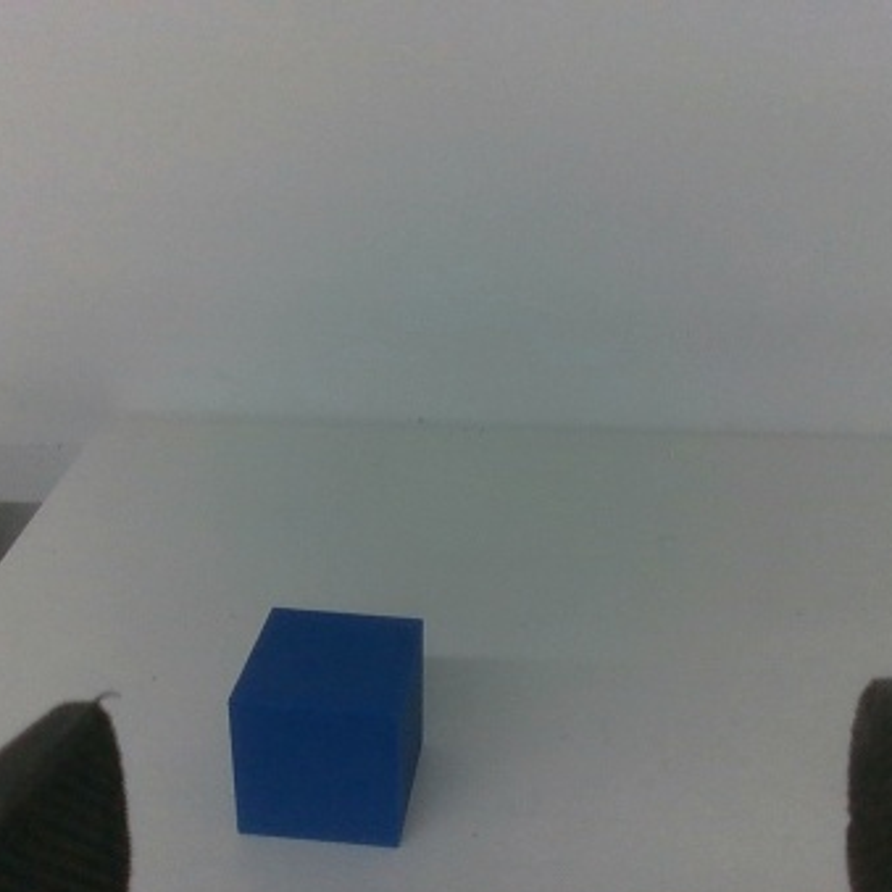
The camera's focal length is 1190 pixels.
<question>10 centimeters forward along the gripper axis — would that still leave it short of the blue cube? Yes or no?</question>
<answer>yes</answer>
<question>Which way is the blue cube, left or right of the gripper jaws? Reply in plain English.</question>
<answer>left</answer>
